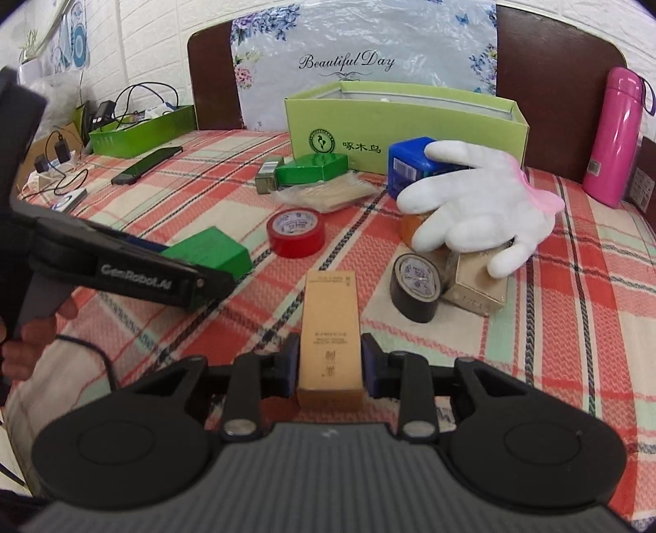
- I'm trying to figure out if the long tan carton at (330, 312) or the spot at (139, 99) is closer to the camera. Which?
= long tan carton at (330, 312)
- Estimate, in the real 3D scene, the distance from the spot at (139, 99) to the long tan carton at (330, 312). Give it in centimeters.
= 98.9
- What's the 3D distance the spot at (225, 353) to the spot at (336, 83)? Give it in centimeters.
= 42.9
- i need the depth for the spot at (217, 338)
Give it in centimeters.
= 17.9
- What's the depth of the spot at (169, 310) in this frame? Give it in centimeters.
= 19.6
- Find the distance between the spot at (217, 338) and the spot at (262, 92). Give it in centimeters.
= 51.7
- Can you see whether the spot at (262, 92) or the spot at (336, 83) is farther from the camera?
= spot at (262, 92)
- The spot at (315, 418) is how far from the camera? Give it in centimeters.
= 12.4
